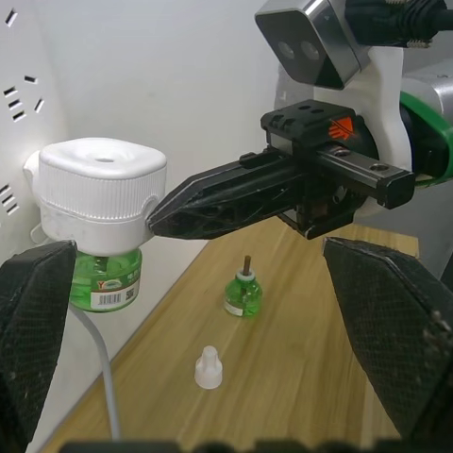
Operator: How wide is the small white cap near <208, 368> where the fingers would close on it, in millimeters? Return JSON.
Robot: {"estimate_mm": 26}
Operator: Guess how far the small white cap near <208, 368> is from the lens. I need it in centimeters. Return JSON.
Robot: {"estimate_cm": 35.3}
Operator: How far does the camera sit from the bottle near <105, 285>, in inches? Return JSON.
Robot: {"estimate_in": 7.1}
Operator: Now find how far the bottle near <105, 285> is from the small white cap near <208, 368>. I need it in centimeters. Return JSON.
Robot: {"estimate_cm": 21.3}
